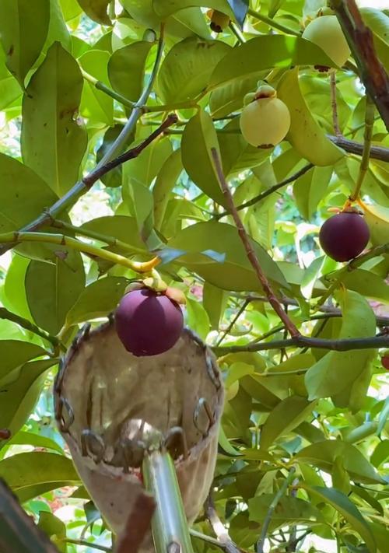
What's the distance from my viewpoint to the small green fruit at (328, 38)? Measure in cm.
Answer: It's roughly 95.8 cm from the lens.
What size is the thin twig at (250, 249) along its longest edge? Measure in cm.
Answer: About 18.6 cm, I think.
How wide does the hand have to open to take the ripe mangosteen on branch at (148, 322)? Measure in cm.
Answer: I'd put it at 6.1 cm.
